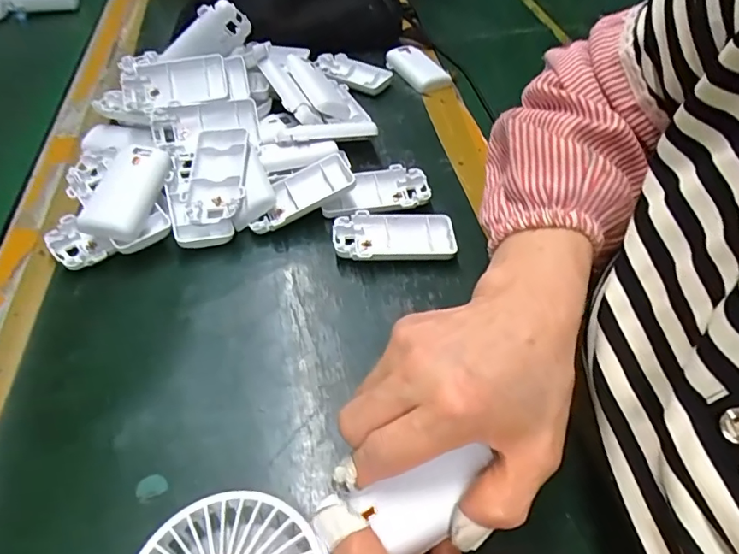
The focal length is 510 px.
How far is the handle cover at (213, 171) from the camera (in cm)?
41.4
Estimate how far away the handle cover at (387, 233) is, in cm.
39.9
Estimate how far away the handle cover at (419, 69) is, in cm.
58.8
